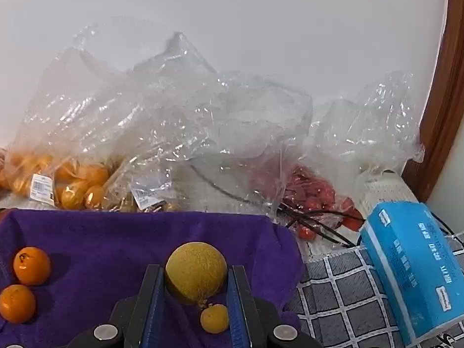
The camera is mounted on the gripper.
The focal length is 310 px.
Input: Camera-relative depth: does the purple cloth at pixel <100, 254> move closer or farther to get to the rough yellow-green fruit at pixel <196, 270>?
Output: Closer
Input: Across the image, toward the rough yellow-green fruit at pixel <196, 270>, which way does the purple cloth at pixel <100, 254> need to go? Left or right?
Output: Right
Input: Would a finger opening of 0.4 inches be too small for the rough yellow-green fruit at pixel <196, 270>?
Output: Yes
